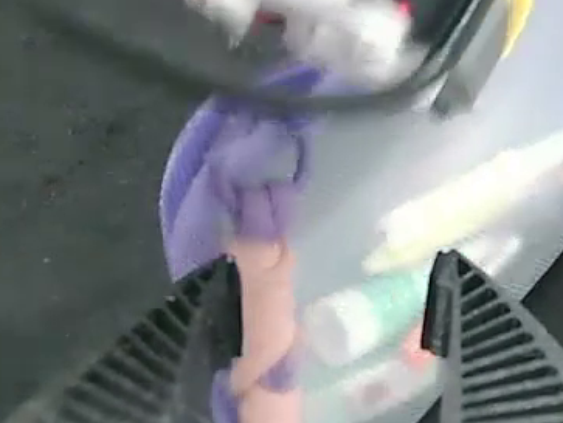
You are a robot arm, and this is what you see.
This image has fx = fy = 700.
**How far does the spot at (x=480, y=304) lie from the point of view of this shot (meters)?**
The camera is 0.117 m from the spot at (x=480, y=304).

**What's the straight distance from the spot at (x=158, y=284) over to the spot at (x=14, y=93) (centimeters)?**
That's roughly 10.8 cm.

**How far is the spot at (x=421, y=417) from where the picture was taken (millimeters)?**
It's roughly 236 mm from the lens.

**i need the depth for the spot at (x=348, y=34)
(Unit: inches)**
Somewhere near 4.4 in.

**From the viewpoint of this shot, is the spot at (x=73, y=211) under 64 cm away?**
yep

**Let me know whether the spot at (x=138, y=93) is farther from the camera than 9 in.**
yep

